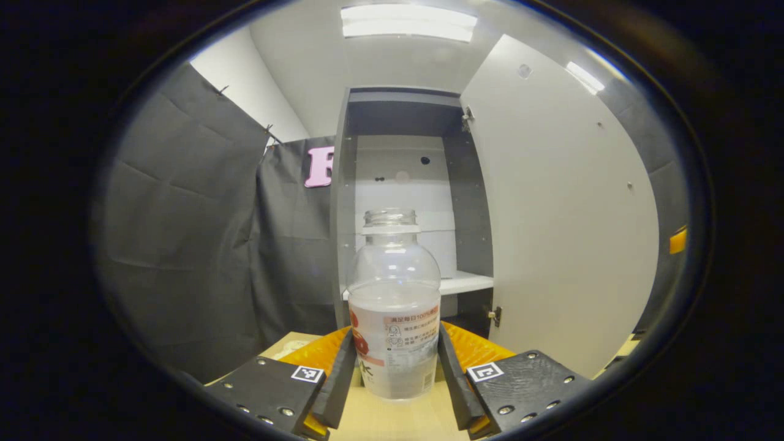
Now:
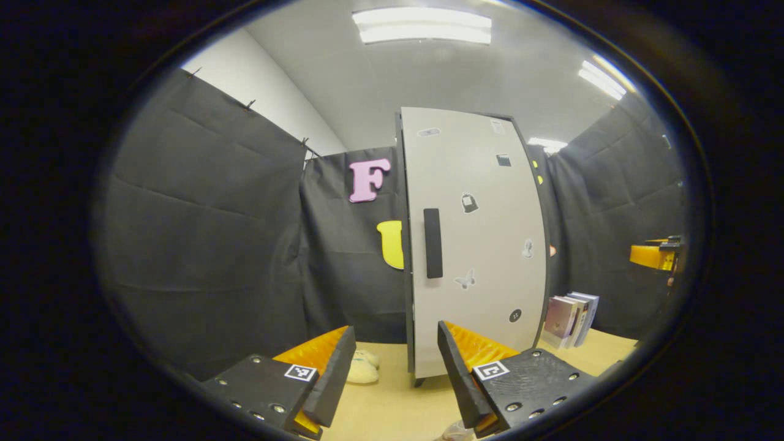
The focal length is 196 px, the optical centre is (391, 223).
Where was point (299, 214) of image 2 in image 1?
[254, 199]
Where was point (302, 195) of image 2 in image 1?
[258, 180]
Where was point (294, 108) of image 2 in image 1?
[266, 96]
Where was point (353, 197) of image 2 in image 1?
[308, 182]
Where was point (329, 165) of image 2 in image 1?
[288, 150]
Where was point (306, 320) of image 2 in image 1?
[254, 307]
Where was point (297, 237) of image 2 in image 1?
[249, 222]
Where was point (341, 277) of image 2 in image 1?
[290, 264]
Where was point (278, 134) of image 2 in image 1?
[244, 117]
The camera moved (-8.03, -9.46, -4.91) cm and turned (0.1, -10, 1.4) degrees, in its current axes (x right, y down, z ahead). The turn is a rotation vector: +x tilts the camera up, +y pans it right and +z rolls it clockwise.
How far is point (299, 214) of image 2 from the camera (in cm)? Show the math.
Match in image 1: (254, 199)
Lens distortion: too large to triangulate
Depth ≈ 128.8 cm
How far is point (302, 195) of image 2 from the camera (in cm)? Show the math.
Match in image 1: (258, 180)
Lens distortion: too large to triangulate
Depth ≈ 134.0 cm
